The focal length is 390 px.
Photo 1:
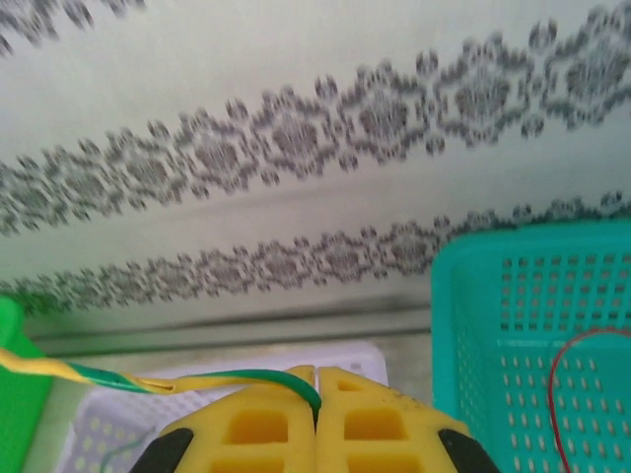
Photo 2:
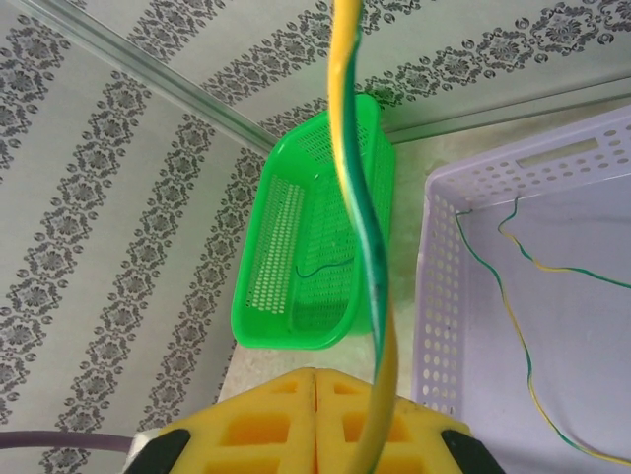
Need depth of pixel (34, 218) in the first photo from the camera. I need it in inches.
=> 13.6
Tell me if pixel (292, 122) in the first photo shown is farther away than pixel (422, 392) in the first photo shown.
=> Nope
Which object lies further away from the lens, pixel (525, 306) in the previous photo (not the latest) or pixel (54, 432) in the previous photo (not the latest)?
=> pixel (54, 432) in the previous photo (not the latest)
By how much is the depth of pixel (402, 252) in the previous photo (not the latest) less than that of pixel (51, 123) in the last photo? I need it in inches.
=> 10.5
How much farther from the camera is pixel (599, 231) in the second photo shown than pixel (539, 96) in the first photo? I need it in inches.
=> 5.6
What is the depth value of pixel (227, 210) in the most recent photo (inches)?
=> 31.8
